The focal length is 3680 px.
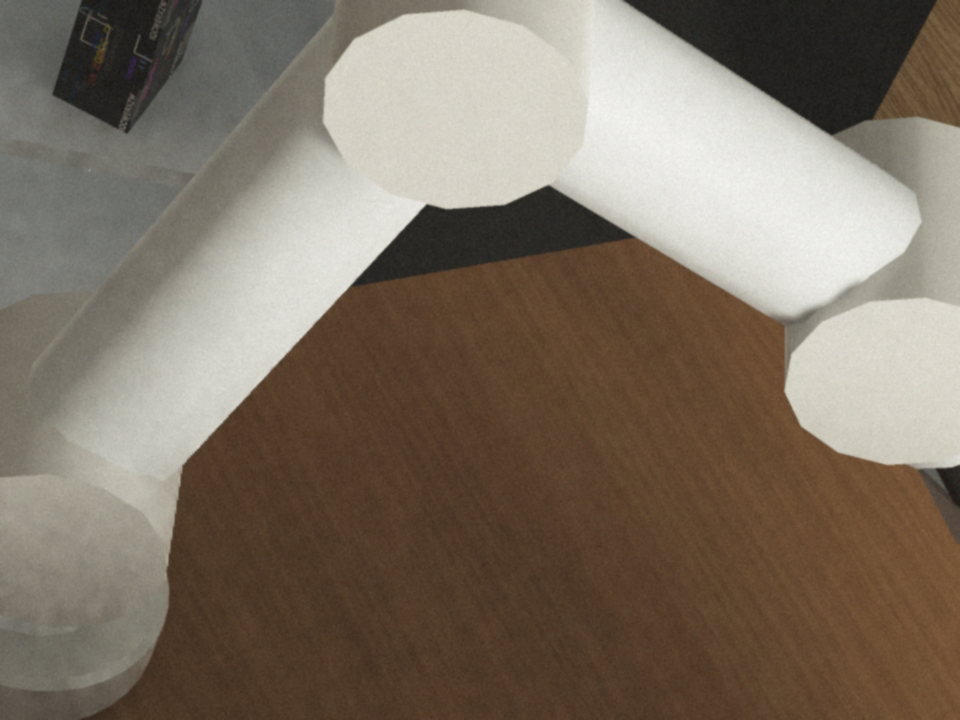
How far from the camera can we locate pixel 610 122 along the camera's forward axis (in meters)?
1.46

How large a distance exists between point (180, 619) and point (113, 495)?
0.622ft

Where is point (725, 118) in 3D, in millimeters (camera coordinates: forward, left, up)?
(1488, -99, 98)

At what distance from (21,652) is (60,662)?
0.02 m

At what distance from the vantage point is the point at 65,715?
66.67 inches

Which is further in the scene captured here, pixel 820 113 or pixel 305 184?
pixel 820 113

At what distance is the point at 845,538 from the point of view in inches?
76.27

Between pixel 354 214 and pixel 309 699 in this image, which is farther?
pixel 309 699

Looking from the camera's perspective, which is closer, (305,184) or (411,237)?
(305,184)

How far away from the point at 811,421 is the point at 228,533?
353 mm

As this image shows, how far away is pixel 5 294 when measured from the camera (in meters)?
2.85

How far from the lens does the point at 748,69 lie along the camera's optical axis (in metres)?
3.33

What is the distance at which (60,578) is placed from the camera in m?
1.63

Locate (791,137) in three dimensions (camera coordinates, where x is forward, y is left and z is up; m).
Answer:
(1.513, -0.128, 0.092)

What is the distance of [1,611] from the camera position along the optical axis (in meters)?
1.65

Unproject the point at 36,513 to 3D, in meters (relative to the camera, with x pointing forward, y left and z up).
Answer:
(1.599, 0.193, -0.067)

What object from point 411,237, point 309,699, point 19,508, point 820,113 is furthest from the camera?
point 820,113

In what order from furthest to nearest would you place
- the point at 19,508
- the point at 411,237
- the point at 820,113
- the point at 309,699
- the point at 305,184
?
the point at 820,113, the point at 411,237, the point at 309,699, the point at 19,508, the point at 305,184

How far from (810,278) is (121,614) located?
1.152ft

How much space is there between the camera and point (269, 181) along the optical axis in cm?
148.6

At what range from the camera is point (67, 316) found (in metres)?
1.65

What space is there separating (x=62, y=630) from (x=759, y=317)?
507mm

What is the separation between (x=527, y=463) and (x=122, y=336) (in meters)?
0.39
